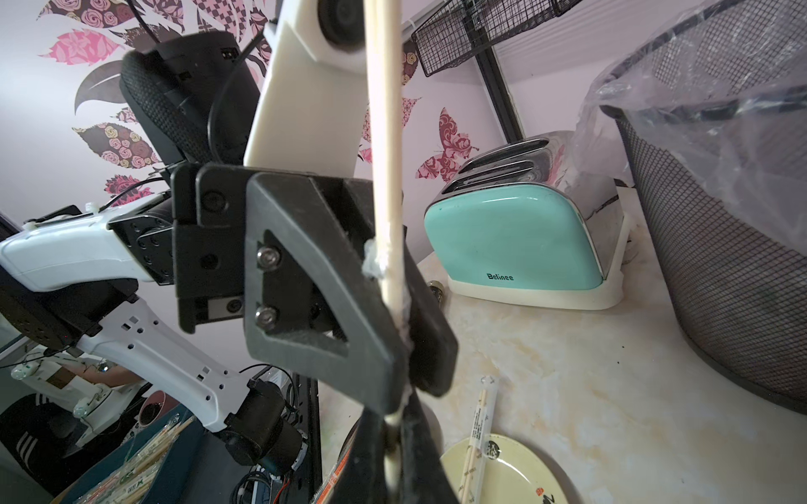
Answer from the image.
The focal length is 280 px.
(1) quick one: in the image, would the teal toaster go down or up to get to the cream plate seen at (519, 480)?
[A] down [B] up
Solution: A
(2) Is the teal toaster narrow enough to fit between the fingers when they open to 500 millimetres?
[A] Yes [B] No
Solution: A
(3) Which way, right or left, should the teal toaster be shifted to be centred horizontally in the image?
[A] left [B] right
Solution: A
